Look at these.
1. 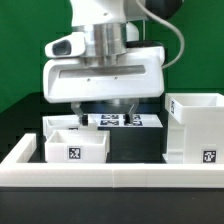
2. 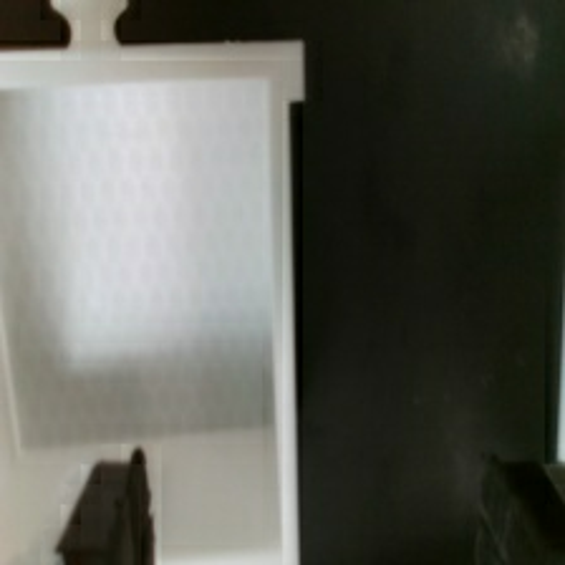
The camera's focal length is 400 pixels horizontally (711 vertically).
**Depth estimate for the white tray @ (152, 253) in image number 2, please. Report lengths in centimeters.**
About 14.2cm from the camera.

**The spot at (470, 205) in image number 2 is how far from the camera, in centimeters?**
I'd say 14.8cm.

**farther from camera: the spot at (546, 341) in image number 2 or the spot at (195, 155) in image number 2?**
The spot at (546, 341) in image number 2 is further.

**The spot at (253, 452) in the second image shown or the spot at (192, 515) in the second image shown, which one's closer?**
The spot at (192, 515) in the second image shown, it seems.

